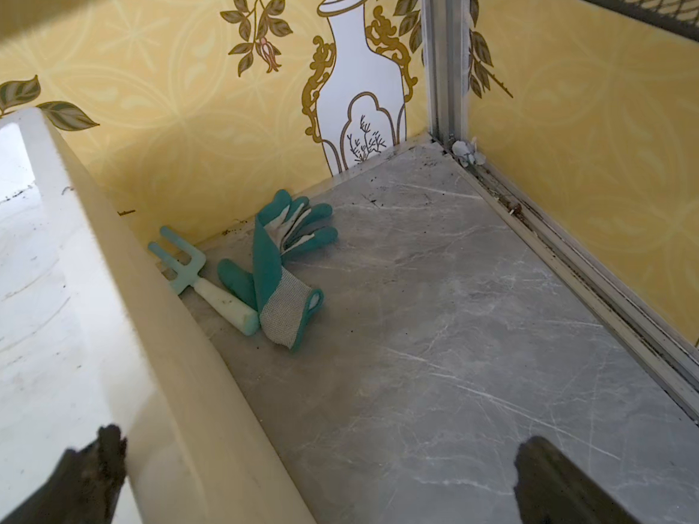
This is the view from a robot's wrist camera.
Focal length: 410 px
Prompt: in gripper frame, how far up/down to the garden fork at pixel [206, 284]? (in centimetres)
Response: Down by 17.9 centimetres

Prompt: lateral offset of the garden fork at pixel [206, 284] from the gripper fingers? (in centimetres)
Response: Left by 12.5 centimetres

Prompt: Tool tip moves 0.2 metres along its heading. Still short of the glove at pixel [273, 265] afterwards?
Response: Yes

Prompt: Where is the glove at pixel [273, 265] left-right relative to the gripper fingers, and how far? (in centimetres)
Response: Left by 4.3 centimetres

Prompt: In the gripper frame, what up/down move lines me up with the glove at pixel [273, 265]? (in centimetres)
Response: Down by 14.2 centimetres

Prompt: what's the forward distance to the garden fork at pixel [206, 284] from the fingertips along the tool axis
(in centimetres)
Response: 33.0 centimetres

